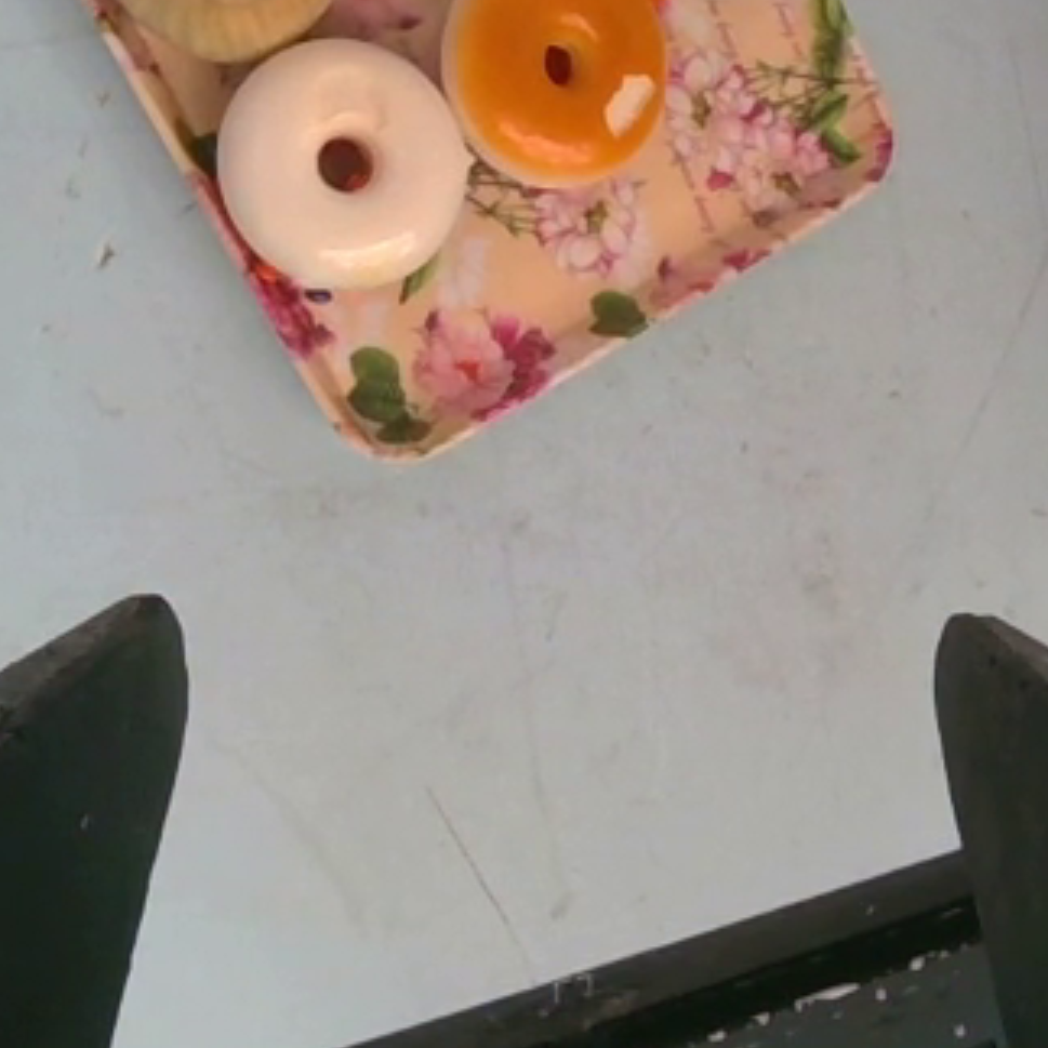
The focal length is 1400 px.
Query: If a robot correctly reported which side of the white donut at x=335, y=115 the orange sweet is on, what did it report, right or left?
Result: Right.
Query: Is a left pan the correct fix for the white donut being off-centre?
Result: Yes.
